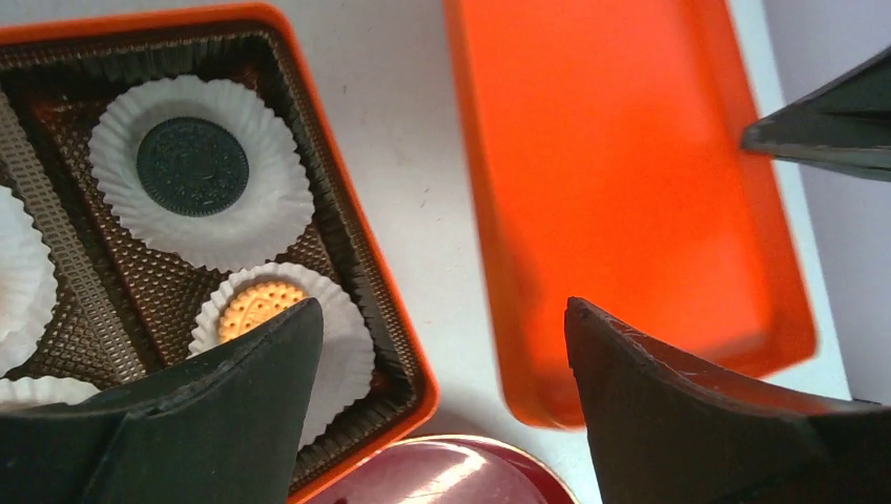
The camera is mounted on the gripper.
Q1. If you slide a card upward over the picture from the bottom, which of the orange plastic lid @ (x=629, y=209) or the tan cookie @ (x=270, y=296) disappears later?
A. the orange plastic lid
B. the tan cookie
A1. A

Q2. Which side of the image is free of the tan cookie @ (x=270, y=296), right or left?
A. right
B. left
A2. A

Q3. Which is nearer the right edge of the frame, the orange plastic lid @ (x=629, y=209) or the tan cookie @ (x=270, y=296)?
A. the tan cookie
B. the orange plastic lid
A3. B

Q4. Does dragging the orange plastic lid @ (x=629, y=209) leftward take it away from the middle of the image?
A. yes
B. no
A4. B

